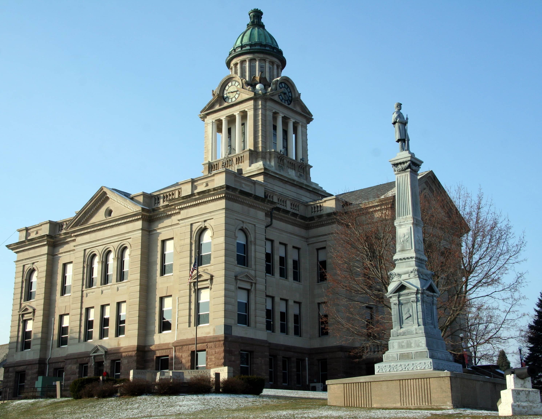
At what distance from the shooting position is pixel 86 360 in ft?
144

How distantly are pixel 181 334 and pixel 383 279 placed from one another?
39.5 feet

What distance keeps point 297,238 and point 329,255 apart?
2487 mm

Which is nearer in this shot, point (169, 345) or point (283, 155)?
point (169, 345)

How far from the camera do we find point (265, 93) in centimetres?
5275

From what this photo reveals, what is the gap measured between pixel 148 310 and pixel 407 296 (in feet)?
72.6

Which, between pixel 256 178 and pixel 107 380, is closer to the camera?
pixel 107 380

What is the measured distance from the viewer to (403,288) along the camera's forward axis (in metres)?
24.5

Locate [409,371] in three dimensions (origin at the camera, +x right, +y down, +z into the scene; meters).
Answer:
(4.68, 5.45, 23.53)

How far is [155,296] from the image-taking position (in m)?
42.3

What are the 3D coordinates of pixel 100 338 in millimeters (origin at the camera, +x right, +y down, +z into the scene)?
(-10750, 8117, 44000)

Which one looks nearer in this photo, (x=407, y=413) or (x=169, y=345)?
(x=407, y=413)

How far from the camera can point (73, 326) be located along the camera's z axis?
45.6 meters

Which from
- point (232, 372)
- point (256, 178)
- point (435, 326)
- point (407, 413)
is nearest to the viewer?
point (407, 413)

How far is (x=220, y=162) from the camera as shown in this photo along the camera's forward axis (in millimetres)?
52750

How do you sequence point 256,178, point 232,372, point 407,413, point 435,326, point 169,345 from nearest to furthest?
point 407,413 → point 435,326 → point 232,372 → point 169,345 → point 256,178

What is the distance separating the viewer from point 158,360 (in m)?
41.1

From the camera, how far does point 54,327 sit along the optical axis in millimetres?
47094

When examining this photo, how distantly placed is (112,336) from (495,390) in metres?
25.7

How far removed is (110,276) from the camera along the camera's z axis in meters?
45.0

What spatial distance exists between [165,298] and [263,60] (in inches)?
926

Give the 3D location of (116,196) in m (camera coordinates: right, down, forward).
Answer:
(-10.04, -0.87, 45.19)

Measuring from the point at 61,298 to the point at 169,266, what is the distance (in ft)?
32.2
